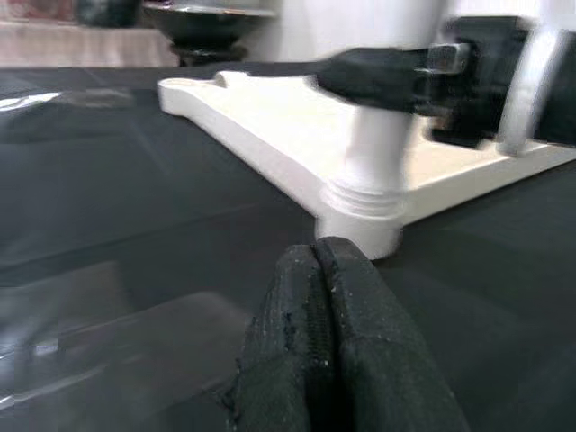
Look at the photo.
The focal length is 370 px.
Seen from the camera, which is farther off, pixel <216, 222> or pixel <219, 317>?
pixel <216, 222>
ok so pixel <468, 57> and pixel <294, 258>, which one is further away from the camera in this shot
pixel <468, 57>
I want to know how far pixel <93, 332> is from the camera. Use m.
0.196m
